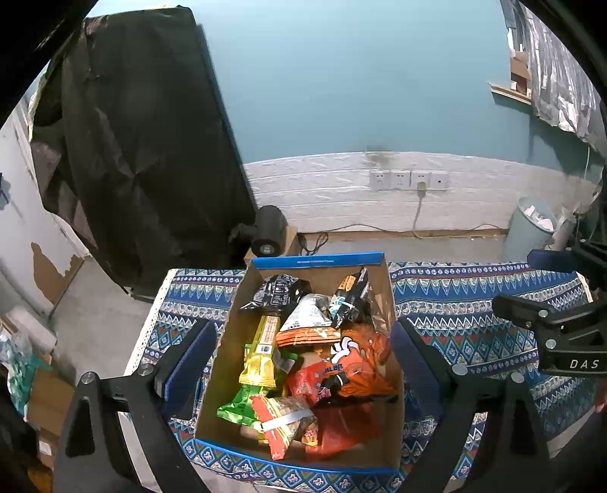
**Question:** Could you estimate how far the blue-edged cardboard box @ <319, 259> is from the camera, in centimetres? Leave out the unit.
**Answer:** 37.2

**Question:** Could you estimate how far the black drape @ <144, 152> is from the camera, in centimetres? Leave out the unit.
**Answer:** 42.2

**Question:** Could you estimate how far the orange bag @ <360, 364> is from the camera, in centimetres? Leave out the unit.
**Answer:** 24.7

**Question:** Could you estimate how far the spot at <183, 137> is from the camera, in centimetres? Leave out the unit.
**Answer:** 53.4

